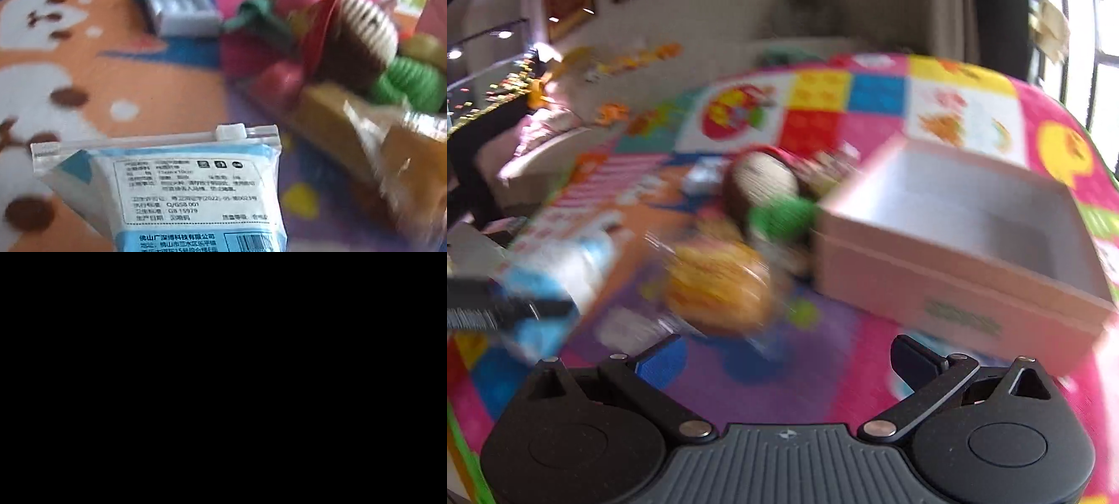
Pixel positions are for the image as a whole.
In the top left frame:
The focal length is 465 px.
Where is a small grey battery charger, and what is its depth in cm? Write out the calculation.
Position in the image: (182, 7)
Opposite edges: (147, 8), (215, 7)
Size in the image = √((215 − 147)² + (8 − 7)²) = 68 px
Actual size ≈ 5.4 cm
Distance = focal length × actual size ÷ size in the image = 465 × 5.4 ÷ 68 = 36.9 cm
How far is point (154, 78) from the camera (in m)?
0.29
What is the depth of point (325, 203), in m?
0.23
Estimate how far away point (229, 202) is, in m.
0.13
